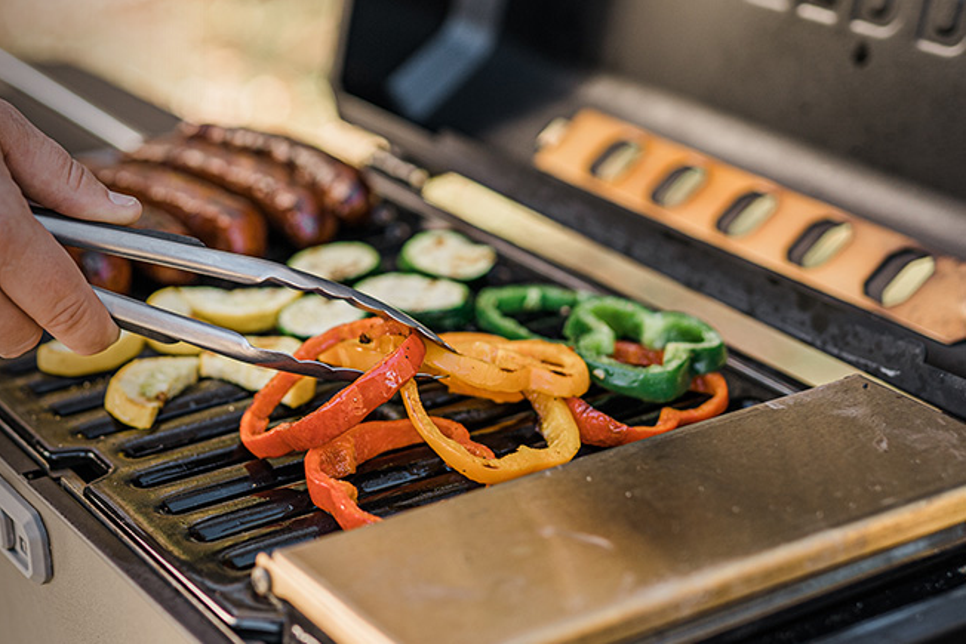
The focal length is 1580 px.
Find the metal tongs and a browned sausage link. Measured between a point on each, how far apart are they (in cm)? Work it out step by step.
Metal tongs: pixel (218, 270), depth ≈ 61.0 cm
Browned sausage link: pixel (251, 184), depth ≈ 88.5 cm
Difference in the image plane ≈ 4.9 cm
Depth difference = 88.5 − 61.0 = 27.5 cm
Straight-line distance = √(difference in the image plane² + depth difference²) = √(4.9² + 27.5²) = 27.9 cm
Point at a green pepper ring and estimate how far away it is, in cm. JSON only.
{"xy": [649, 332], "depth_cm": 73.1}
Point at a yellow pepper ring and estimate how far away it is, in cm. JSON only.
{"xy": [513, 461], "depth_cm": 62.7}
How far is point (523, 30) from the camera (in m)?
0.940
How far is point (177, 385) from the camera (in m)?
0.717
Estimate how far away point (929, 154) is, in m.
0.735
